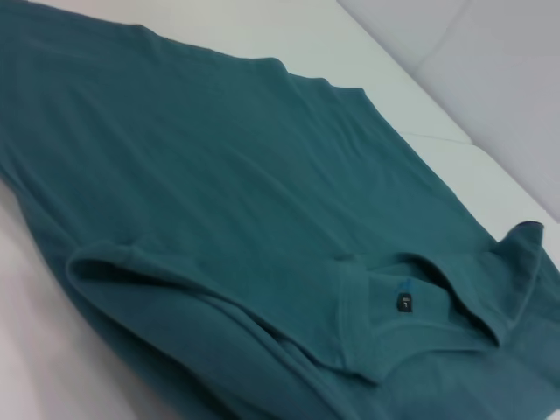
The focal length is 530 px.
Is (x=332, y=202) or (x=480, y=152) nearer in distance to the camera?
(x=332, y=202)

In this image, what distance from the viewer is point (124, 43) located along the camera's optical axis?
18.19 inches

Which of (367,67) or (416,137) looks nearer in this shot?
(416,137)

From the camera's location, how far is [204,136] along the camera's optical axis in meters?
0.421

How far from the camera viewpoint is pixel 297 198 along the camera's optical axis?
419 millimetres

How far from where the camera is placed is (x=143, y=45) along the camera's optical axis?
1.557 feet

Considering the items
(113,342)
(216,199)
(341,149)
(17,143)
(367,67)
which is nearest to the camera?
(113,342)

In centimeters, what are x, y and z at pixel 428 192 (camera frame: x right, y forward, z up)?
(16.7, 58.0, 2.3)

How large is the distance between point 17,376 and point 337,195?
1.005ft

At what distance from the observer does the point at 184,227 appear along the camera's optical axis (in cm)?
32.7

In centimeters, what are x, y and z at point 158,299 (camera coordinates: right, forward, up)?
(-5.6, 25.9, -4.2)

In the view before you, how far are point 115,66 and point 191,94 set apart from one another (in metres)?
0.065

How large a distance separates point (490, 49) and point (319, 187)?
23.32 inches

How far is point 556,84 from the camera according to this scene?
2.694ft

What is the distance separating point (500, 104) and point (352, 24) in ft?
1.064

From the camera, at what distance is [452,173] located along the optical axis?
2.354 ft

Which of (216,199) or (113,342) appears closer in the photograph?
(113,342)

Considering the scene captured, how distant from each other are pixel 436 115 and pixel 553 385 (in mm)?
566

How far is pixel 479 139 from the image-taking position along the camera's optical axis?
909 millimetres

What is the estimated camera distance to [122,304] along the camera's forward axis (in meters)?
0.254

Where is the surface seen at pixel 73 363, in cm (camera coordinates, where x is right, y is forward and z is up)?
(-8.7, 23.2, -6.5)

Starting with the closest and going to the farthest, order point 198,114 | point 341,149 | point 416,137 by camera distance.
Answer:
point 198,114 < point 341,149 < point 416,137

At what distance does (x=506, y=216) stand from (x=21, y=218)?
617 mm
